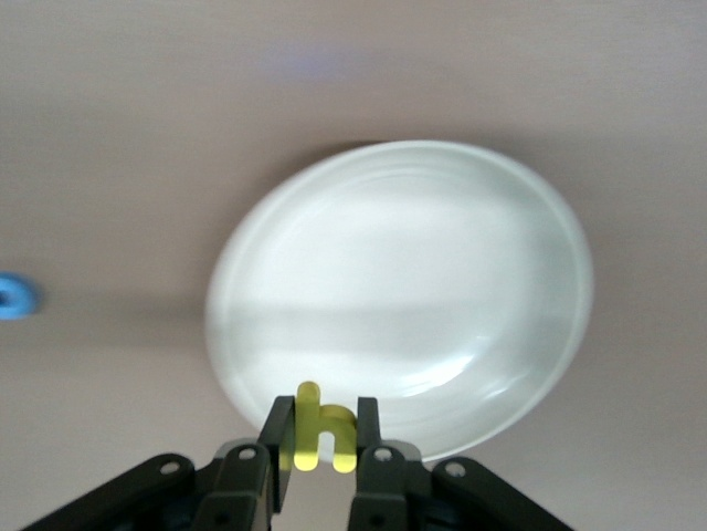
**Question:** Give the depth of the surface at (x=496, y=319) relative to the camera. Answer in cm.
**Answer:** 25.6 cm

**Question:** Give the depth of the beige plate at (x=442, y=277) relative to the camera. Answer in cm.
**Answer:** 24.1 cm

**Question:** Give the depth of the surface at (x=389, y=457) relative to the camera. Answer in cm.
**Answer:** 11.6 cm

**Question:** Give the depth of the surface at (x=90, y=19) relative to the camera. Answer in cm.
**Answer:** 17.8 cm

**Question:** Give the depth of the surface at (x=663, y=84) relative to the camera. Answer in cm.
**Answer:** 21.1 cm

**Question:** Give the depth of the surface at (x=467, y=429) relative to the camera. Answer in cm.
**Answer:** 27.3 cm

